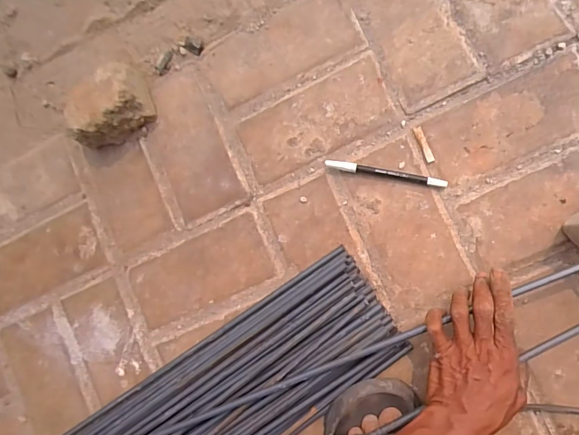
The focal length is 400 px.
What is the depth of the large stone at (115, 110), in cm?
51.4
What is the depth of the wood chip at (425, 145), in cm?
47.8
